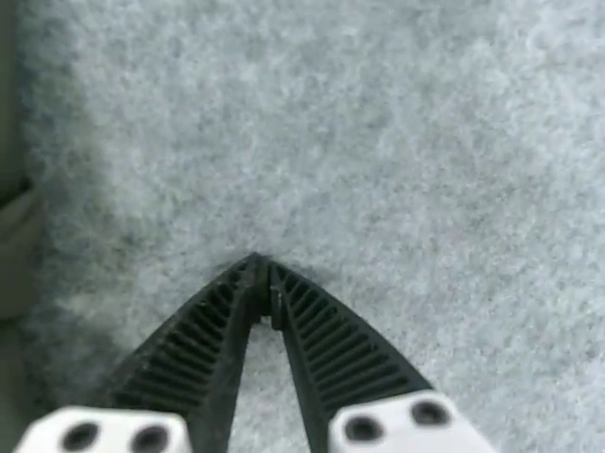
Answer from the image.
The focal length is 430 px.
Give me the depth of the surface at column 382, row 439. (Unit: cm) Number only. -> 7.2
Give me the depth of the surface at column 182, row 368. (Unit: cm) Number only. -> 9.1
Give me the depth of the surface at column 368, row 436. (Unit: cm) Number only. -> 7.6
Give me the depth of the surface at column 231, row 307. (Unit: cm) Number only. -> 11.1
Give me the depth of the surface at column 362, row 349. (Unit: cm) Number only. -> 9.5
